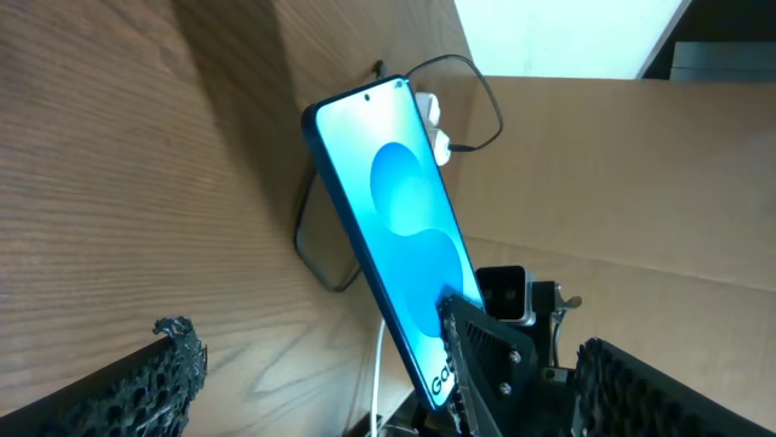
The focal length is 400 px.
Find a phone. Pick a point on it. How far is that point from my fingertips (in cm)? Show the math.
Where the fingertips would meet: at (386, 359), depth ≈ 9.5 cm
Phone: at (361, 128), depth ≈ 17.9 cm
Ahead = object depth − fingertip depth = 17.9 − 9.5 = 8.4 cm
Right of the fingertips ≈ -1.2 cm
Down from the fingertips ≈ -7.5 cm
Straight-line distance = √(ahead² + right² + down²) = √(8.4² + (-1.2)² + (-7.5)²) = 11.3 cm
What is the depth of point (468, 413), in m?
0.201
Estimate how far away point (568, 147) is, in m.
0.935
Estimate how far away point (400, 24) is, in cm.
50.6
